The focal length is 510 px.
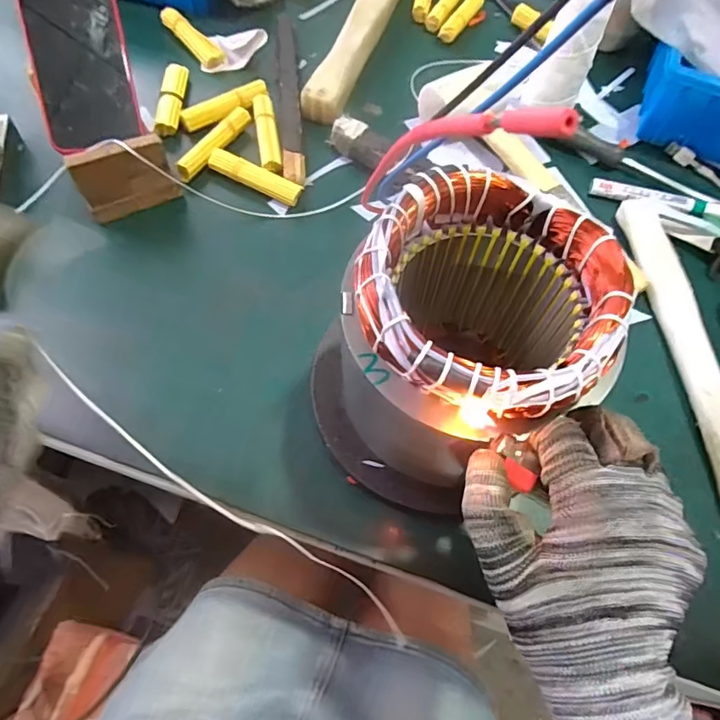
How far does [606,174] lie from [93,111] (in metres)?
0.513

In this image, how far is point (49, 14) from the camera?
457 millimetres

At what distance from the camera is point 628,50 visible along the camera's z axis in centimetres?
64.4

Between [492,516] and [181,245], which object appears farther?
[181,245]

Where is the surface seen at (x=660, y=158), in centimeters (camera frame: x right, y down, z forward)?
(32.9, -21.9, 55.5)

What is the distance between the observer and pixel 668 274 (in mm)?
457

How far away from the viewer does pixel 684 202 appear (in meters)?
0.502

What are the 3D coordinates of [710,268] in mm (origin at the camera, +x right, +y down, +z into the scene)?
(331, -86, 477)

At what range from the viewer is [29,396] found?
214 millimetres

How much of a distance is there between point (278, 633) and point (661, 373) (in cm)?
42.0

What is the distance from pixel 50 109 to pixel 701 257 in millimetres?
616

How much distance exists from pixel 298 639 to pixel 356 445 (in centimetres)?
23.7

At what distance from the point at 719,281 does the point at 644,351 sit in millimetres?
113

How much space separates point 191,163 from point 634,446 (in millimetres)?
455

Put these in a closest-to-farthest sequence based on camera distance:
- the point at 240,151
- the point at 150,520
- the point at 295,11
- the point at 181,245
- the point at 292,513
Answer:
the point at 292,513, the point at 181,245, the point at 240,151, the point at 295,11, the point at 150,520

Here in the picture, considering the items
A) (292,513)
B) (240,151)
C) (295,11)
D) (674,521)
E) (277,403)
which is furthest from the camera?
(295,11)

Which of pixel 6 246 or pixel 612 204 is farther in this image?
pixel 612 204

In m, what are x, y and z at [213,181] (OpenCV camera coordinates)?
(-0.147, -0.178, 0.513)

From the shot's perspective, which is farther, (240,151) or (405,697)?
(240,151)

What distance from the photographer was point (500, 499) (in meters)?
0.222

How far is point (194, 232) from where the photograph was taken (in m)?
0.488

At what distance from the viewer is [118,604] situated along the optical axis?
37.65 inches

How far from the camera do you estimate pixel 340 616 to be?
1.696 ft
